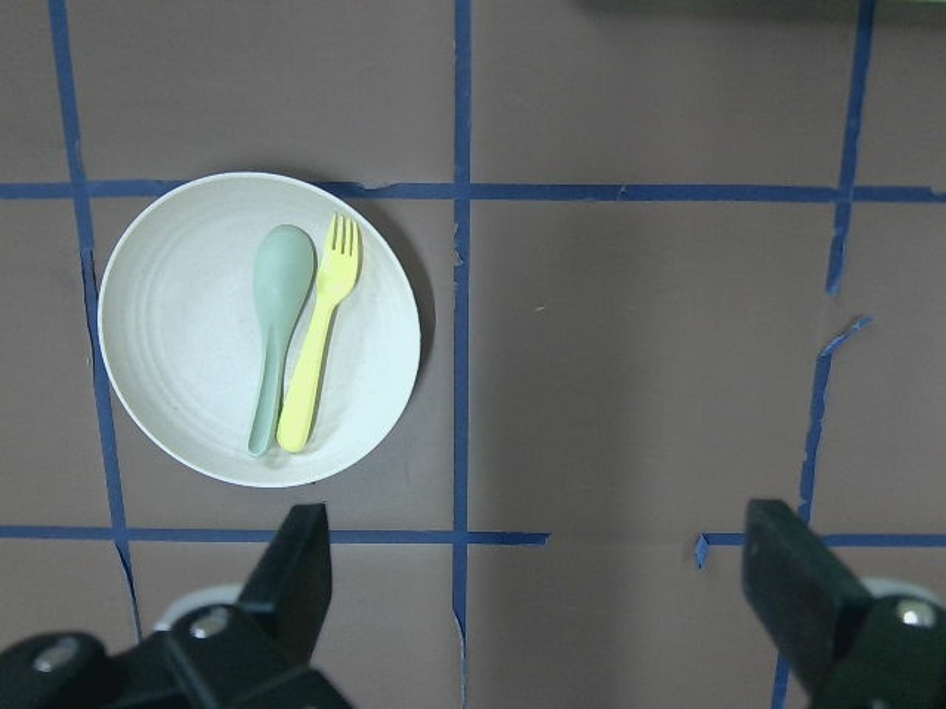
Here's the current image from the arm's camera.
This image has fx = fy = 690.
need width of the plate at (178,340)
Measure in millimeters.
199 mm

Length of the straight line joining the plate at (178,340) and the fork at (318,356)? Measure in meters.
0.093 m

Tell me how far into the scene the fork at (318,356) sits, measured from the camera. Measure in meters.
0.443 m

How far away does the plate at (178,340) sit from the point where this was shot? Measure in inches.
17.6 in

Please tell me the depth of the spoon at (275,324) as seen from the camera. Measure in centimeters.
43.6 cm

